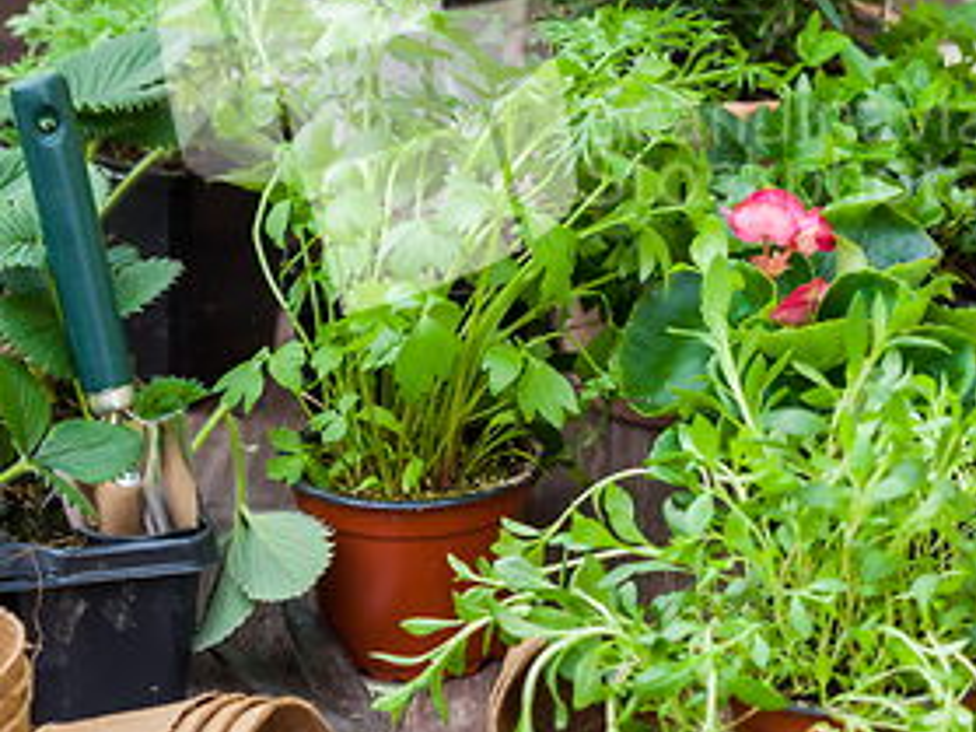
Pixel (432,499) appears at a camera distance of thirty-nine inches.
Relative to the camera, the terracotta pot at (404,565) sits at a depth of thirty-nine inches.
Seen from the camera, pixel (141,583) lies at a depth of thirty-six inches.
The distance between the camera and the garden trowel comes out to thirty-eight inches.
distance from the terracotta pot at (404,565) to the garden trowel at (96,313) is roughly six inches
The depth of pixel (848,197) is forty-one inches.
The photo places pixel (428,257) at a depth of thirty-nine inches.
